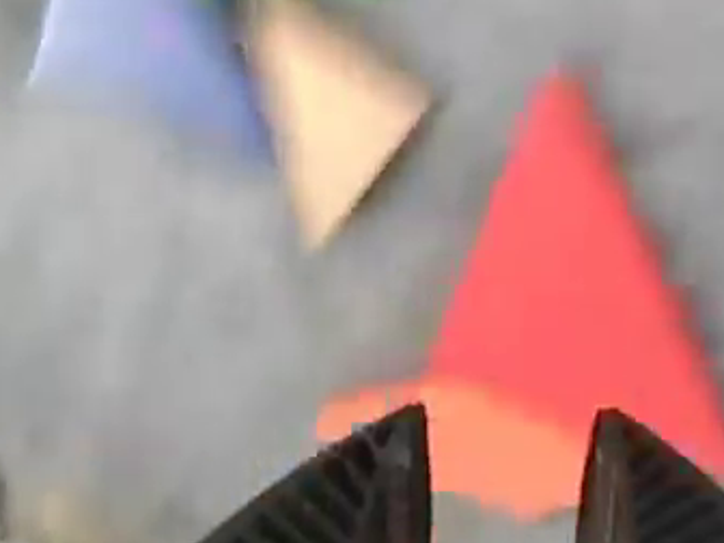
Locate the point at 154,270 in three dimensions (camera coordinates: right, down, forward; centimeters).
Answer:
(-4.3, 0.0, 20.9)

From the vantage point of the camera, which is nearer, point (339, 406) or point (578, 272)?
point (578, 272)

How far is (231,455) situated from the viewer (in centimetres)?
23.1

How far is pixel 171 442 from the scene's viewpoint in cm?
23.3

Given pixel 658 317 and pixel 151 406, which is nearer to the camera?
pixel 658 317

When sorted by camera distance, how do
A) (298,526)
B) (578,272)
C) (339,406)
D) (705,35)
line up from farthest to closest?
(339,406)
(578,272)
(705,35)
(298,526)

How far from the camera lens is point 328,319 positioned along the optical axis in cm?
20.6

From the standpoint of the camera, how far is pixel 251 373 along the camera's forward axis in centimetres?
21.8

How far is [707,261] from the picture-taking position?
17.9 centimetres

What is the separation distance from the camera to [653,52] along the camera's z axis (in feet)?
0.532

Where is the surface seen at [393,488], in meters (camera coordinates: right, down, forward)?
(0.004, 0.025, 0.113)

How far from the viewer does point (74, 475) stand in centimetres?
24.4

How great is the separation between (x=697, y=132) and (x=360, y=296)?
0.075 metres

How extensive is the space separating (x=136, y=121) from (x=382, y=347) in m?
0.066

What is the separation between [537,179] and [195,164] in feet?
0.219

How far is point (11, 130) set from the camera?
0.200 metres

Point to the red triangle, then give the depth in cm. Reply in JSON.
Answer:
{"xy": [576, 287], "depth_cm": 18.4}

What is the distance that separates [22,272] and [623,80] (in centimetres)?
13.1
